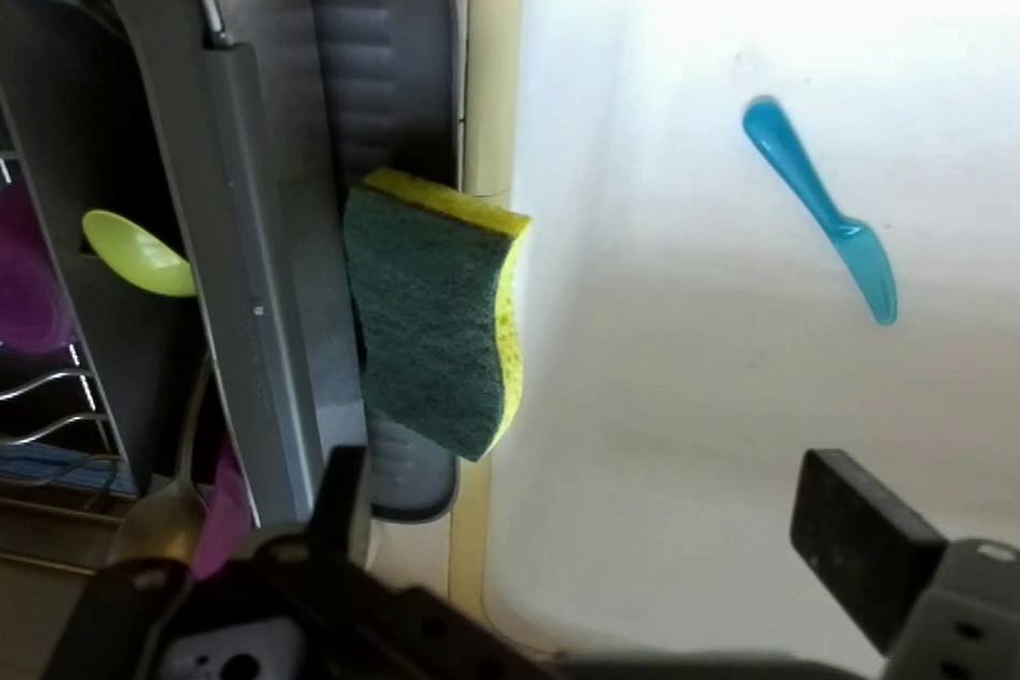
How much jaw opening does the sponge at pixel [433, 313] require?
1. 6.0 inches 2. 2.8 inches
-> 2. 2.8 inches
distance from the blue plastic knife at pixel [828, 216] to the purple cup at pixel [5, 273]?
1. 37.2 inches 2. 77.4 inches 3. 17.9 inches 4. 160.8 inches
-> 3. 17.9 inches
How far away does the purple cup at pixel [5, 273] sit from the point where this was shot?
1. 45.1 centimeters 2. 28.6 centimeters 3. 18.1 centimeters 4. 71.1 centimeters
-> 2. 28.6 centimeters
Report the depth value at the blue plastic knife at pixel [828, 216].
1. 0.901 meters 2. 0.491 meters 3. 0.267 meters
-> 2. 0.491 meters
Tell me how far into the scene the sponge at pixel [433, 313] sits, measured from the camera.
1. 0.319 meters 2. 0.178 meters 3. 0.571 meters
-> 1. 0.319 meters
